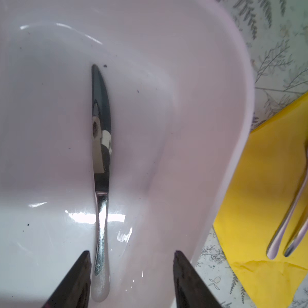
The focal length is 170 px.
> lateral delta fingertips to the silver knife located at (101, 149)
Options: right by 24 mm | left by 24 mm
left by 24 mm
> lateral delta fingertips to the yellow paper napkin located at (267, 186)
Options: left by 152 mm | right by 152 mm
right by 152 mm
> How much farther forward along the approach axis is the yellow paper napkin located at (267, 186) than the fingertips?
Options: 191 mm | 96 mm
96 mm
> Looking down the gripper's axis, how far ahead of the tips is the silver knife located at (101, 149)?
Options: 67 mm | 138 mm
67 mm
